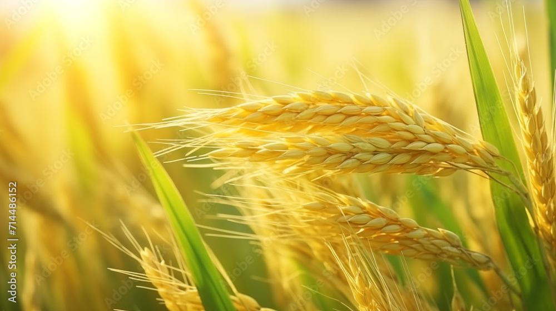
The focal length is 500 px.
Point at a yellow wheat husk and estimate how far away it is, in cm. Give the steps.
Location: (336, 135)
Edges: (158, 124), (497, 151)
Apparent span = √((497 - 158)² + (151 - 124)²) = 340 px
Actual span ≈ 11.5 cm
Distance from the camera = focal length × actual span / apparent span = 500 × 11.5 / 340 = 16.9 cm
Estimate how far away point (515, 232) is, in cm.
21.4
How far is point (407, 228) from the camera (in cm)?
18.3
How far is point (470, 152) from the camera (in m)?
0.175
